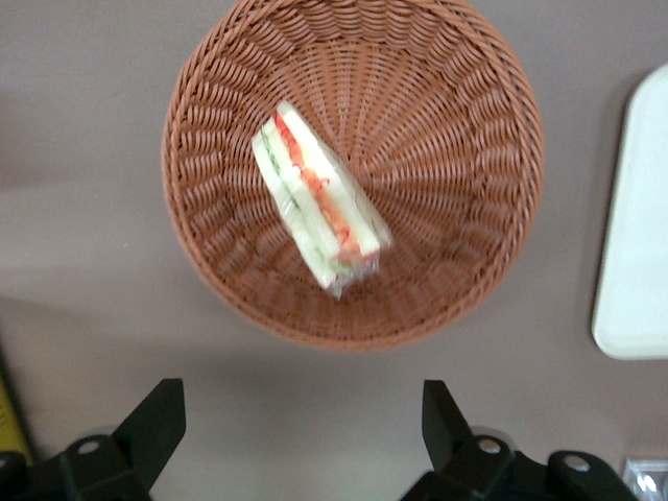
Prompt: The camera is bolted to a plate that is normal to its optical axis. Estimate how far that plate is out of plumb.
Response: About 71°.

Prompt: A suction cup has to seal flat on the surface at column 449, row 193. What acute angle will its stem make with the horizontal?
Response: About 86°.

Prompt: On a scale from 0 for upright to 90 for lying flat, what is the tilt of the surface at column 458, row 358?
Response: About 90°.

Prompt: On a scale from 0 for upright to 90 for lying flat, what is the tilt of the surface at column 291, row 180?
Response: About 48°.

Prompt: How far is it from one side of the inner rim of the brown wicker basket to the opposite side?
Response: About 27.6 cm.

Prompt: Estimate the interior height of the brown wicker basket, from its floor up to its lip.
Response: About 4.3 cm.

